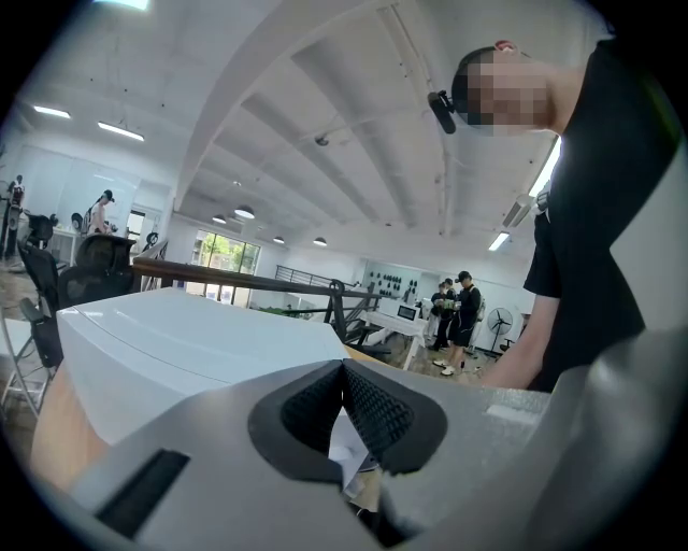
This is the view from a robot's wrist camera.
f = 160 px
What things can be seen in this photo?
There are several people, a white table, office chairs, a standing fan, ceiling lights, a window and the gripper's jaws.
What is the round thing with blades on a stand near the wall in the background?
A standing fan
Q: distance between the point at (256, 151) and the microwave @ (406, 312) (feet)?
14.8
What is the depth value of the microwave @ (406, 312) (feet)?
7.3
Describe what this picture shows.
A wide-angle view from a gripper shows a person in a black shirt standing close by in a large white room, with other people and furniture in the background.
